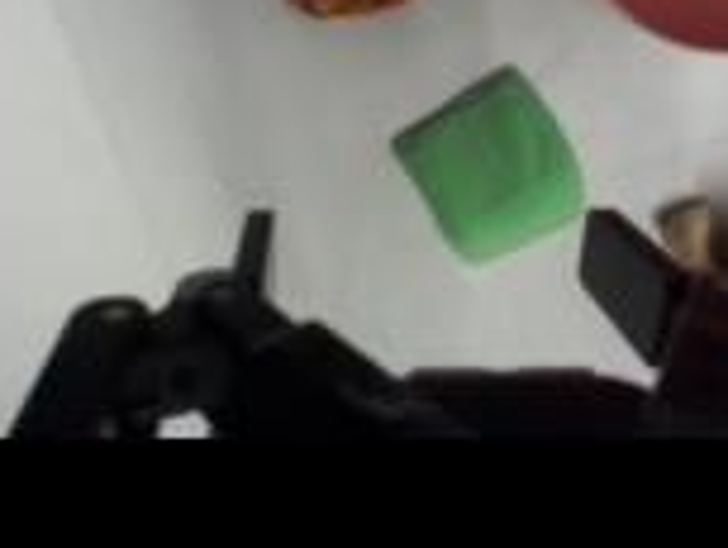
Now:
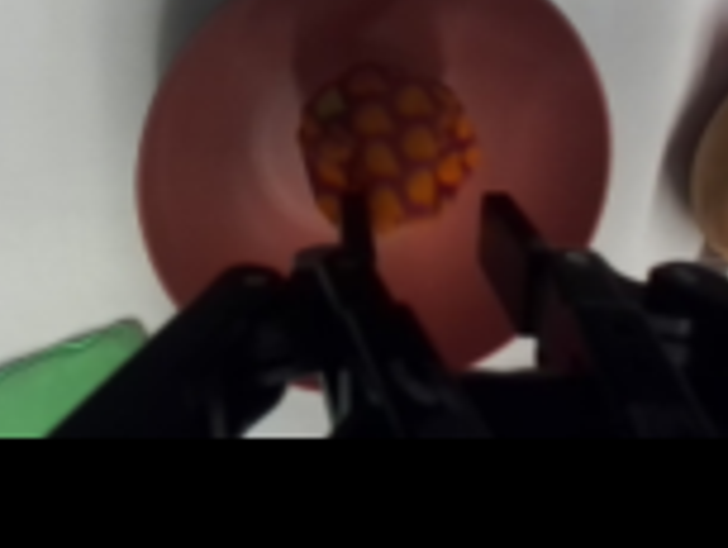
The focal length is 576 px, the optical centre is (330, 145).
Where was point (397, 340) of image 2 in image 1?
on the gripper
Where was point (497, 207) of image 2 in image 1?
on the gripper
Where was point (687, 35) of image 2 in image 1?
out of view
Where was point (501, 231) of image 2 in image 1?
on the gripper
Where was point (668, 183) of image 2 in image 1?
out of view
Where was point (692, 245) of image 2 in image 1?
out of view
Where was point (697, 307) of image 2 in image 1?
on the gripper
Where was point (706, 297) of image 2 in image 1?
on the gripper
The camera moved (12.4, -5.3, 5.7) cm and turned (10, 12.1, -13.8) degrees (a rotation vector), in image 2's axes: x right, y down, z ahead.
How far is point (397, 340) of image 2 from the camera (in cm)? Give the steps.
Same point in image 1: it moves with the camera, so can't triangulate
Depth by eye ≈ 8.8 cm
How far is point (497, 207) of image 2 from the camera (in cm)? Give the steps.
Same point in image 1: it moves with the camera, so can't triangulate
Depth by eye ≈ 15.2 cm
